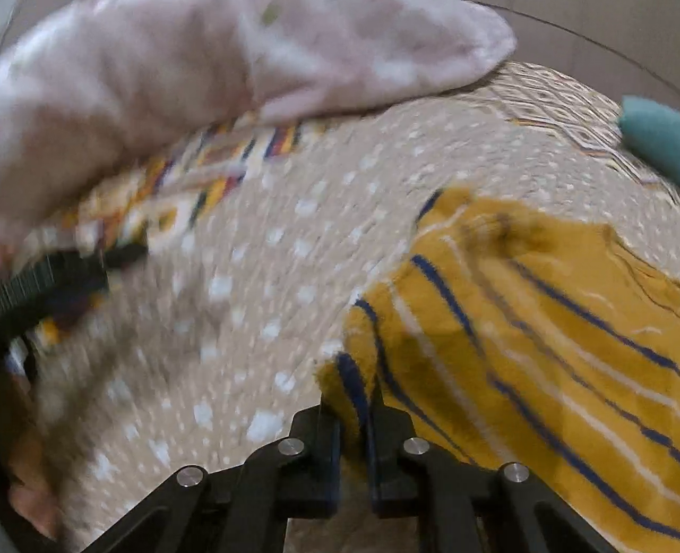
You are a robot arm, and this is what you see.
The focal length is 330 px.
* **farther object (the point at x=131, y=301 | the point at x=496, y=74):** point at x=496, y=74
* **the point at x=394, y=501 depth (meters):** 0.06
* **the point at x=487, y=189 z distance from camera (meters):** 0.30
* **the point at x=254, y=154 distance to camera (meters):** 0.35
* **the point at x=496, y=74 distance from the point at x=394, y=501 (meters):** 1.01
